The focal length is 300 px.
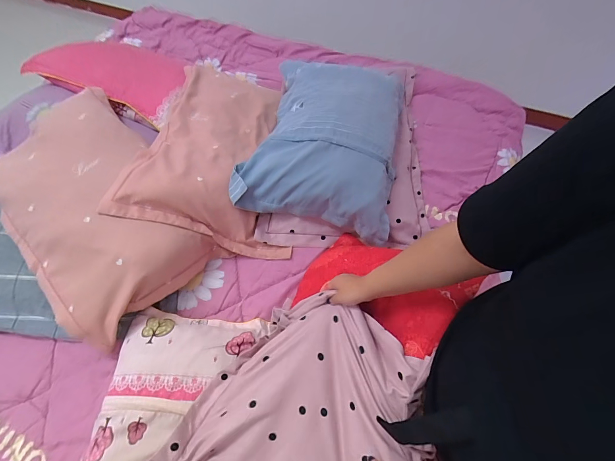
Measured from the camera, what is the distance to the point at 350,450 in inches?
20.40

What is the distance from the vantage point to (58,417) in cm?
67.0

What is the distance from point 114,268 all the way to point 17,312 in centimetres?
30.7

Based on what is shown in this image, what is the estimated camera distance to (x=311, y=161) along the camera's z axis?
0.766 metres

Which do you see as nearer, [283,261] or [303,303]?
[303,303]

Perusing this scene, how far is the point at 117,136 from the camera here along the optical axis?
800 mm

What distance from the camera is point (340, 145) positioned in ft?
2.545

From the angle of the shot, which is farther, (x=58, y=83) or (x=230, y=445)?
(x=58, y=83)

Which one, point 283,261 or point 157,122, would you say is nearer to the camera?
point 283,261

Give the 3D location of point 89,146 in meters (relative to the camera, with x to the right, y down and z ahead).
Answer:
(-0.533, -0.205, 0.739)

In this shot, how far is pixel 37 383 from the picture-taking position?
2.321ft

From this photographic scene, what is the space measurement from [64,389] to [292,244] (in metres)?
0.629

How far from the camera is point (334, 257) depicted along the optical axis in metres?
0.729

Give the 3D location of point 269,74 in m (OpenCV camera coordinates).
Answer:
(-0.146, -0.603, 1.173)

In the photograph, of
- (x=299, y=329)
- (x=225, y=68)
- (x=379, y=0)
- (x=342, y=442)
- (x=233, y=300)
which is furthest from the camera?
(x=225, y=68)

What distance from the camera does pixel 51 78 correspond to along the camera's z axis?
3.250 ft

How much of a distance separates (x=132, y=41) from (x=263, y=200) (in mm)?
1111

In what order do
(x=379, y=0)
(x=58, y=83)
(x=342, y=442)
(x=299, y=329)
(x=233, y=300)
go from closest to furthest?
(x=342, y=442) → (x=299, y=329) → (x=233, y=300) → (x=379, y=0) → (x=58, y=83)

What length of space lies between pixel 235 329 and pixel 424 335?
43.7 cm

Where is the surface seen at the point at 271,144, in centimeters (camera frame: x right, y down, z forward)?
(-9.9, -23.3, 82.2)

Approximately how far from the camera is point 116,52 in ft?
3.309

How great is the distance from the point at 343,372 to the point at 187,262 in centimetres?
45.0

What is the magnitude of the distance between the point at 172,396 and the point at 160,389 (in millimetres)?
28
